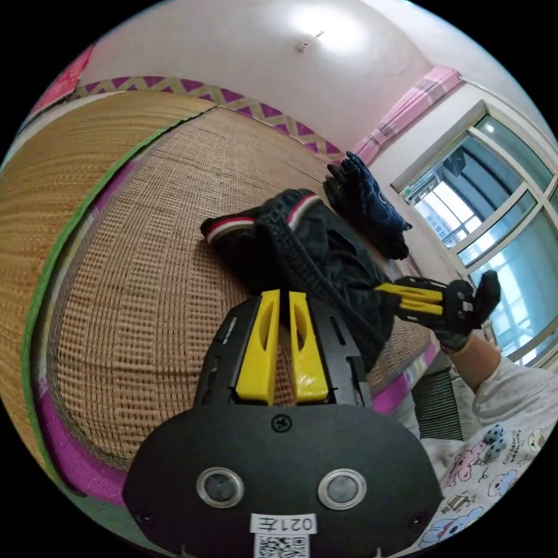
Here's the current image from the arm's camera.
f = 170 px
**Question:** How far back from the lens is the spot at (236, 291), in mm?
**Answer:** The range from the camera to the spot at (236, 291) is 218 mm.

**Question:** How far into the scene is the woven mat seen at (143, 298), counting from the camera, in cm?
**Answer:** From the lens, the woven mat seen at (143, 298) is about 15.0 cm away.

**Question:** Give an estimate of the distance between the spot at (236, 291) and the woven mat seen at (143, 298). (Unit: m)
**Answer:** The segment joining the spot at (236, 291) and the woven mat seen at (143, 298) has a length of 0.111 m.

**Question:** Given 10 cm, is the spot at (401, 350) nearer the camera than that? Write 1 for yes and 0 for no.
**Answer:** 0

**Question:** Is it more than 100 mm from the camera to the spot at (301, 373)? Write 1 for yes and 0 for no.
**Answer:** 0

